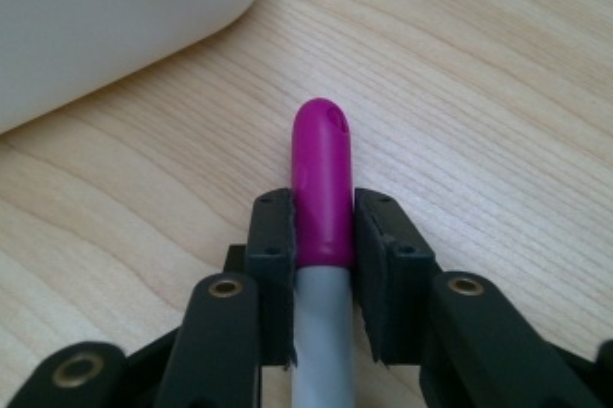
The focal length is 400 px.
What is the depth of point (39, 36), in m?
0.090
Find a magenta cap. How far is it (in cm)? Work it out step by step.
Location: (322, 185)
Opposite edges: (322, 98), (322, 264)
Size in the image = 264 - 98 = 166 px
True size ≈ 4.0 cm
Distance = focal length × true size / size in the image = 400 × 4.0 / 166 = 9.6 cm
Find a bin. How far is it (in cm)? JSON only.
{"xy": [37, 47], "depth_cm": 9.2}
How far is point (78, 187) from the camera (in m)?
0.118
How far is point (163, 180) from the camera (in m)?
0.119
